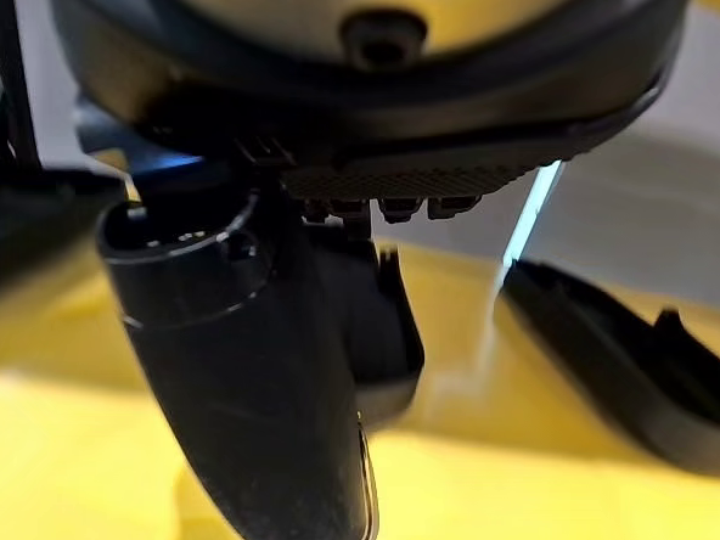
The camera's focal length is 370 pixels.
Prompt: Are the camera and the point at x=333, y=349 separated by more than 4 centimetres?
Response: Yes.

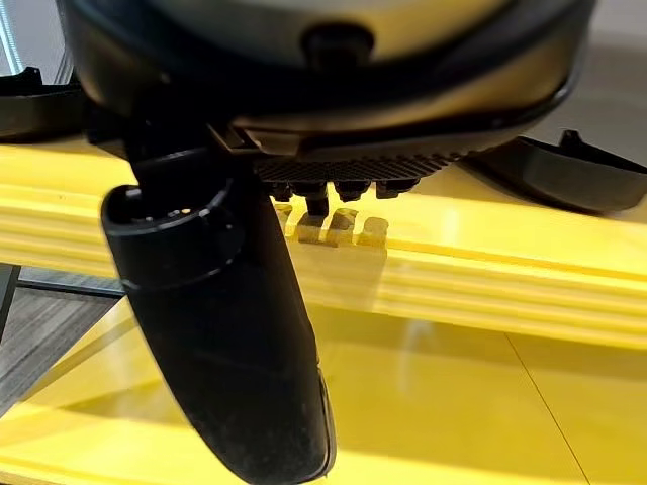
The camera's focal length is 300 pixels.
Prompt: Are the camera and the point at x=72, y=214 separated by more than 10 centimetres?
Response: Yes.

